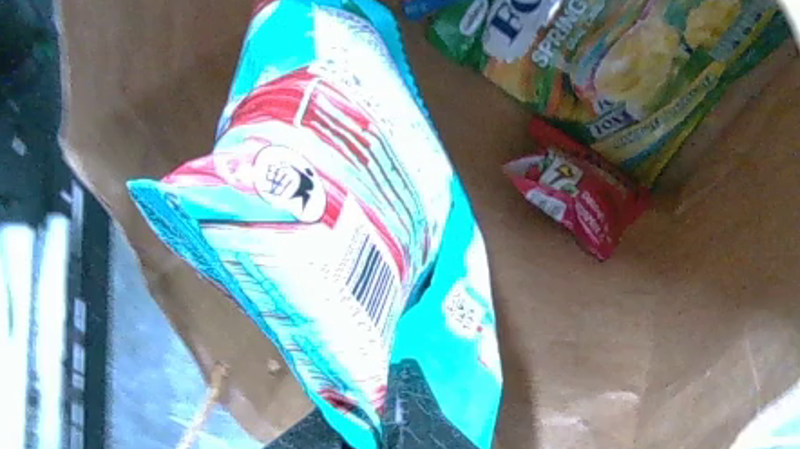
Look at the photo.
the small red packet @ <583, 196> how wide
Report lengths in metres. 0.047
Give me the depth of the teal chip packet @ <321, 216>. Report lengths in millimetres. 120
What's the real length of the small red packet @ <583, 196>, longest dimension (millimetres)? 79
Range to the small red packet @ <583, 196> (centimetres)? 43.6
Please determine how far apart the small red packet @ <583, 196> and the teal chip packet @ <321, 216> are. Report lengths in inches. 13.4
